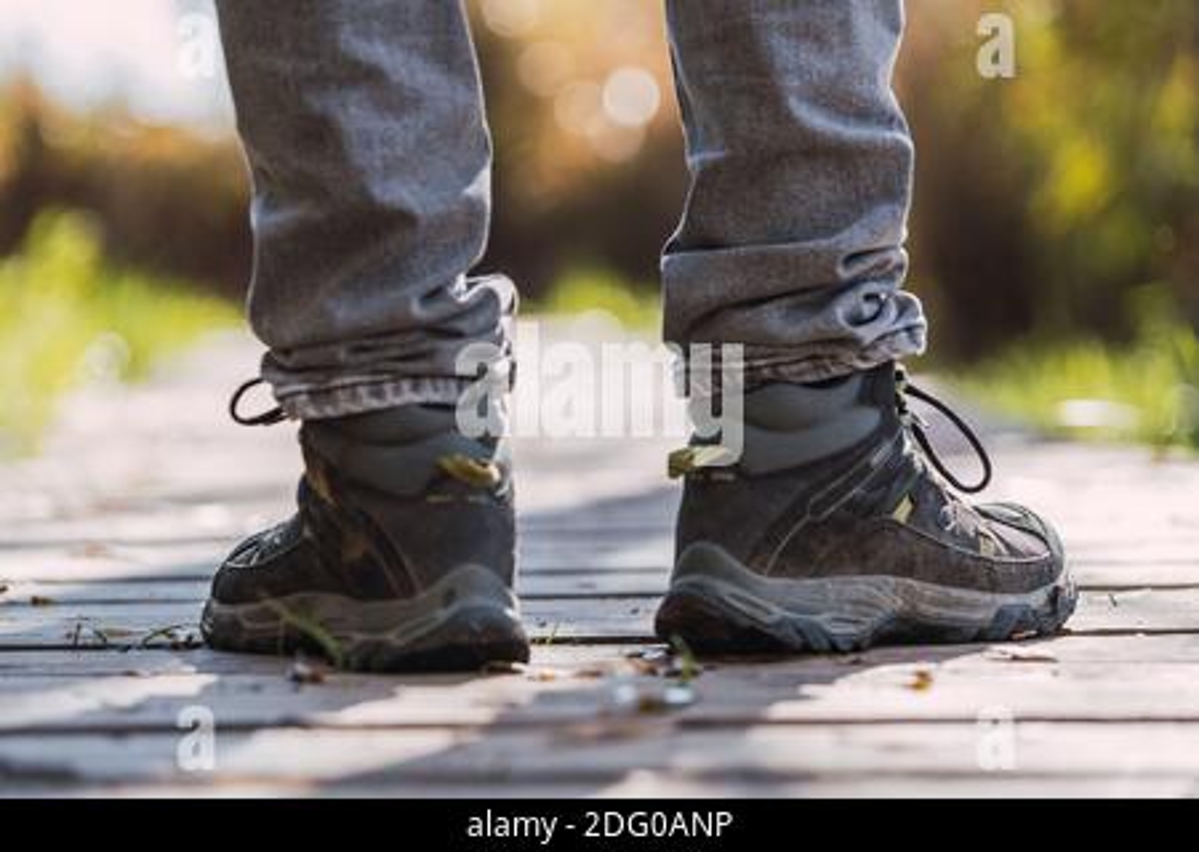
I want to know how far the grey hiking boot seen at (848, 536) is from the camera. 1.82m.
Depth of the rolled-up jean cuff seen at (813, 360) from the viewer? 1.79m.
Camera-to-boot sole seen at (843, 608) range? 1.81m.
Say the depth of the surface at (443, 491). 1.76m.
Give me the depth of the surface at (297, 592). 1.82m.
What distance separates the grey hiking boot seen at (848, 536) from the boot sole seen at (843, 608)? 0.04m.
